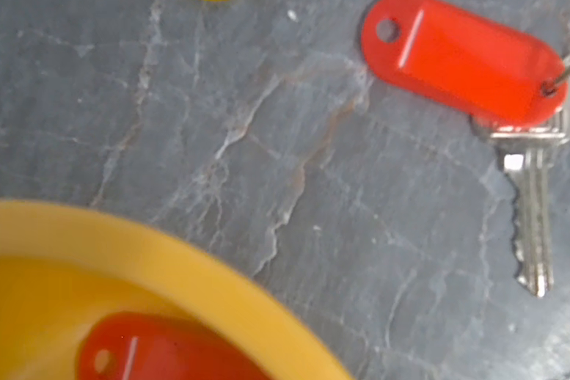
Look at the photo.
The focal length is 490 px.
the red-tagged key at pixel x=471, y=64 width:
0.02 m
